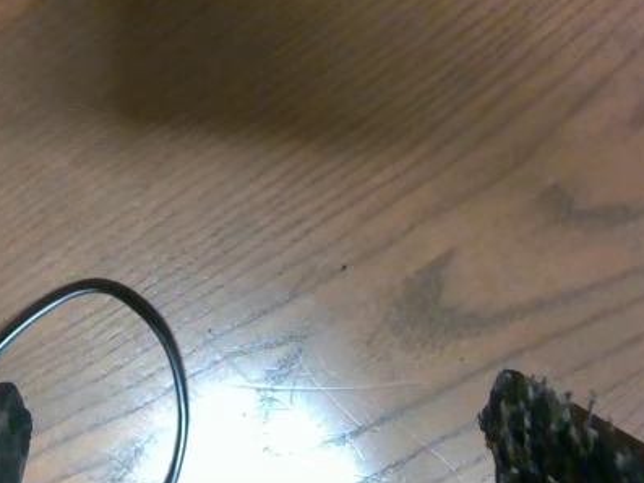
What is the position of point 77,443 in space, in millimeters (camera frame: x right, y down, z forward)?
(-107, 89, 216)

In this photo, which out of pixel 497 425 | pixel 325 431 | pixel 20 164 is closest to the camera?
pixel 497 425

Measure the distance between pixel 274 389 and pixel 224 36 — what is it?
154 mm

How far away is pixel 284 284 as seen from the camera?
0.753ft

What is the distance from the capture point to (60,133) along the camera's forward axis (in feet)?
0.683

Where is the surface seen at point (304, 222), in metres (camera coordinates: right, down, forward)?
(-0.008, -0.008, 0.229)

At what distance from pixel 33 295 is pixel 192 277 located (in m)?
0.069

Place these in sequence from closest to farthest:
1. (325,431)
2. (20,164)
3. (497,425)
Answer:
(497,425) < (20,164) < (325,431)

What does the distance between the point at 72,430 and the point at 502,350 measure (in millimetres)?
194

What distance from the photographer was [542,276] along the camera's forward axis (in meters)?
0.251

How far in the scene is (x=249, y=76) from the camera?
22.2 cm

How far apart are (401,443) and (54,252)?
0.175 meters

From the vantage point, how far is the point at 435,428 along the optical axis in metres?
0.246

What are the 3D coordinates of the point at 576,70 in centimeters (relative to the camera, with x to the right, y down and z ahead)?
(11.0, -7.5, 24.8)

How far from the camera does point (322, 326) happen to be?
233mm

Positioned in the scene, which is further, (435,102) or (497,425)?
(435,102)

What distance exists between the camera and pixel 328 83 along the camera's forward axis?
0.228m

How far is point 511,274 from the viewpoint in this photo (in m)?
0.248

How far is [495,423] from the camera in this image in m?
0.099

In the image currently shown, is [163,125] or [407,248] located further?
[407,248]

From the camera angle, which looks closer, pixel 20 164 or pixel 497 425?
pixel 497 425

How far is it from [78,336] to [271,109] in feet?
0.420

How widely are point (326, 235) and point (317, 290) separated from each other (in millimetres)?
24
